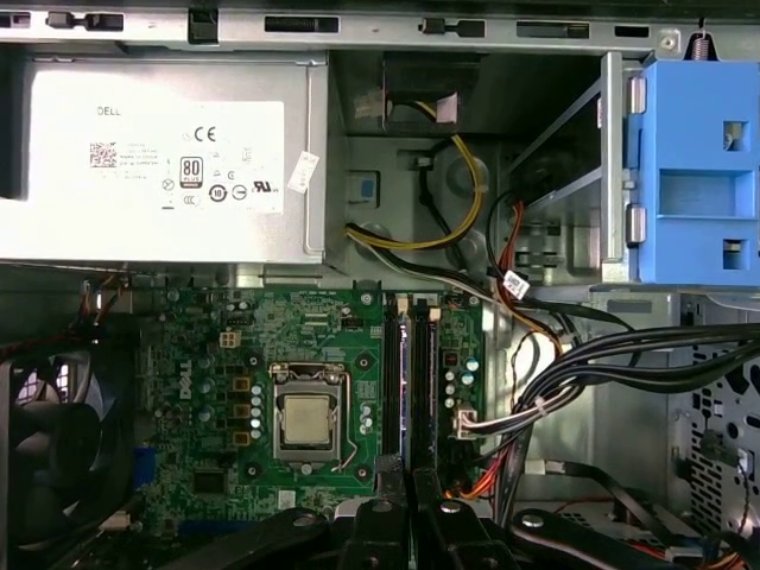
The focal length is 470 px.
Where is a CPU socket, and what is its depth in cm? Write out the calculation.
Pixel: (306, 424)
Opposite edges: (309, 363), (309, 462)
Span in pixels = 462 - 363 = 99 px
Actual span ≈ 6.5 cm
Depth = focal length * actual span / span in pixels = 470 * 6.5 / 99 = 30.9 cm
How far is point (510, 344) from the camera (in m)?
0.328
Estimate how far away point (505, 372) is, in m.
0.329
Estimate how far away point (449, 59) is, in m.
0.178
